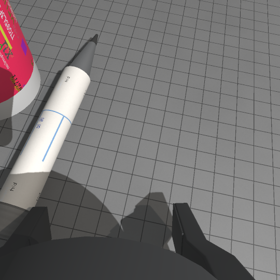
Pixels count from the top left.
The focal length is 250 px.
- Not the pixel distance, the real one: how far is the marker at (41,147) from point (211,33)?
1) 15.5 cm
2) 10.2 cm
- 1)
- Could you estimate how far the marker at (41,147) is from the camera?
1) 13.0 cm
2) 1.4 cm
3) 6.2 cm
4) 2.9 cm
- 1)
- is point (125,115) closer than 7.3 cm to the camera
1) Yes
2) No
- 2)
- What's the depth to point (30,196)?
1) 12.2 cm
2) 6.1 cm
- 1)
